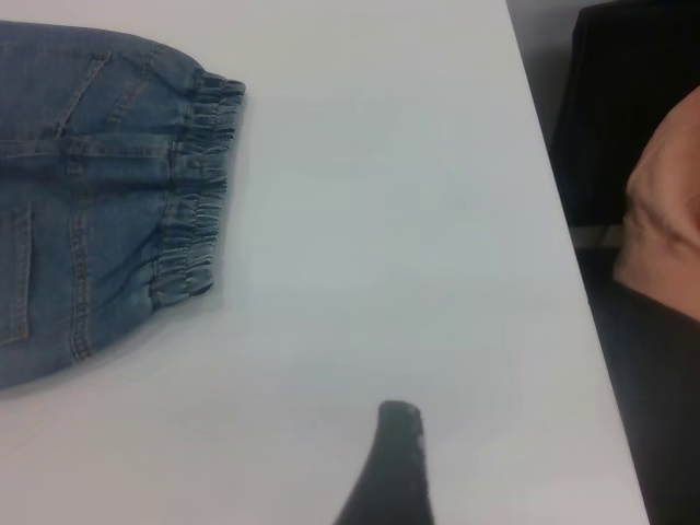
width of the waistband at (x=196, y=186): 0.039 m
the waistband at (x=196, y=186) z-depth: 0.496 m
